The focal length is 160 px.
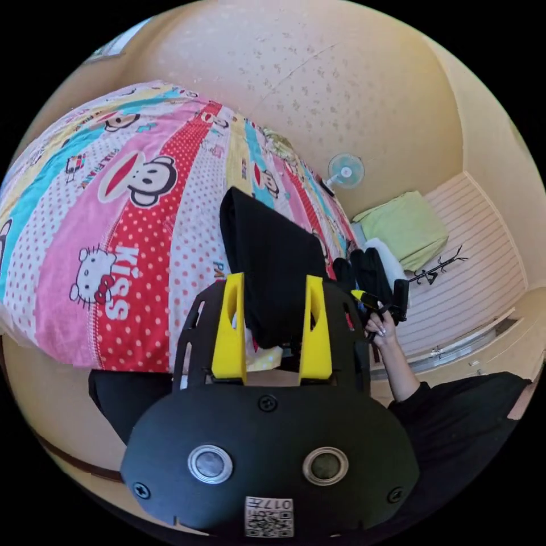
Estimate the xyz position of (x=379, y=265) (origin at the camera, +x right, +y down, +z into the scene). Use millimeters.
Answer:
(517, -59, 702)

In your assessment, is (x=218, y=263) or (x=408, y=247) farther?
(x=408, y=247)

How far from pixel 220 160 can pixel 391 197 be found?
9.266ft

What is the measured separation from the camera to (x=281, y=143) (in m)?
1.11

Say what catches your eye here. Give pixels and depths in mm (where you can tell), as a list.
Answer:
- black pants (267,250)
- green towel (406,227): 1890 mm
- striped cartoon bedsheet (142,227): 230 mm
- small fan (345,170): 1403 mm

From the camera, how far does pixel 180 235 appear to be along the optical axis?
28.3cm

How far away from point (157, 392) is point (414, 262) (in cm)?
293.1

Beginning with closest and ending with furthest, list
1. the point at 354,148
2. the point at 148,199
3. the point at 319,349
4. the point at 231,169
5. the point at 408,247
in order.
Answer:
1. the point at 319,349
2. the point at 148,199
3. the point at 231,169
4. the point at 354,148
5. the point at 408,247

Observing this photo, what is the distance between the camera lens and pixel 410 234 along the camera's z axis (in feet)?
6.06

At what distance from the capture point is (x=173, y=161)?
0.34 m

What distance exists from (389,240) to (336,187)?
1140 millimetres

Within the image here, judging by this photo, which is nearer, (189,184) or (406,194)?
(189,184)

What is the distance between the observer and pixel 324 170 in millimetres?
1700

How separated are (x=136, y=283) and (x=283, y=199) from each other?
2.343 feet

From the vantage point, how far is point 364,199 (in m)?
2.16

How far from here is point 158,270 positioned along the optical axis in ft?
0.74

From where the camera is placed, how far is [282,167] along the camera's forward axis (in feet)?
3.31

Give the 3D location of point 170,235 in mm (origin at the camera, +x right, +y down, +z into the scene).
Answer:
(-205, -82, 269)
